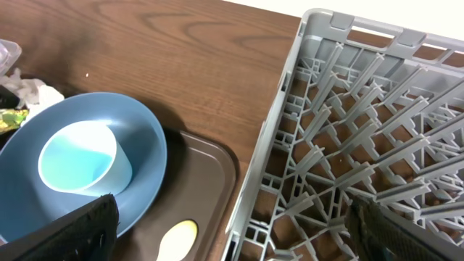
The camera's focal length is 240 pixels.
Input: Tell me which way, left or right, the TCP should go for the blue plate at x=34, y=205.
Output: Left
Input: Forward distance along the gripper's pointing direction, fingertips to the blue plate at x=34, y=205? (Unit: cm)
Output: 14.8 centimetres
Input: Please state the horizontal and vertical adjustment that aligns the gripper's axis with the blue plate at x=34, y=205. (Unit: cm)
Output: Left: 24.1 centimetres; down: 13.3 centimetres
